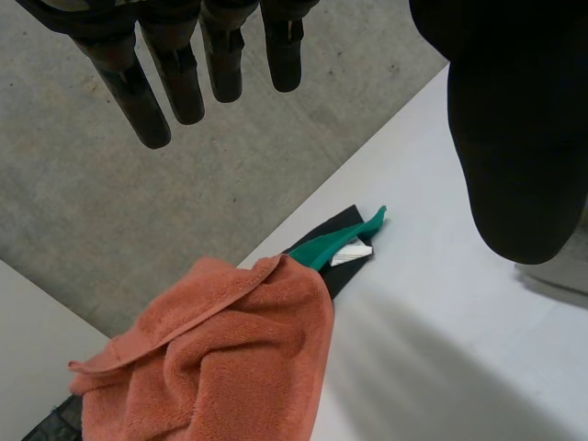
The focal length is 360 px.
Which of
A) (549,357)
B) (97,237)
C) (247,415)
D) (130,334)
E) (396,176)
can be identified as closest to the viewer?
(549,357)

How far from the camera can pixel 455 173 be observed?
41.8cm

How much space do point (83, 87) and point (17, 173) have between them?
0.594 ft

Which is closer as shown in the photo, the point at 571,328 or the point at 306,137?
the point at 571,328

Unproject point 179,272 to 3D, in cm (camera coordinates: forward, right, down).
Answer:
(70.8, -22.7, 9.6)

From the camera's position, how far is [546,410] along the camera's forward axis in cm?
19.5

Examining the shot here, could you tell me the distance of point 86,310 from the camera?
2.221 feet

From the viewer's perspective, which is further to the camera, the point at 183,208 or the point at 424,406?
the point at 183,208

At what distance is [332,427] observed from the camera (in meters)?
0.277

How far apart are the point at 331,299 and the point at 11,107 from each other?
0.597 metres

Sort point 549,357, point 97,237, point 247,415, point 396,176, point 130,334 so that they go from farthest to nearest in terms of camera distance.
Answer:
1. point 97,237
2. point 396,176
3. point 130,334
4. point 247,415
5. point 549,357

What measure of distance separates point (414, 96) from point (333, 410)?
2.170 ft

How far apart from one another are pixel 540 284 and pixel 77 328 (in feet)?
2.300

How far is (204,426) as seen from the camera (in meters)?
0.259

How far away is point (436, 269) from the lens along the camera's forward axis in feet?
1.068

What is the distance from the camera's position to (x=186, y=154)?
66.6 cm

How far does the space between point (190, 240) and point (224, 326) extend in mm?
401

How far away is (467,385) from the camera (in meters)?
0.232

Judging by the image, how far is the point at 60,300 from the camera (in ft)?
2.166

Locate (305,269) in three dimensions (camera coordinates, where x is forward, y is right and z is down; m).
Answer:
(0.397, 0.012, 0.051)

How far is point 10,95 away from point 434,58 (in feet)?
2.579

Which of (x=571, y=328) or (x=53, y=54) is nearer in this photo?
(x=571, y=328)

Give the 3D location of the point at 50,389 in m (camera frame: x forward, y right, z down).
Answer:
(0.532, -0.363, 0.246)
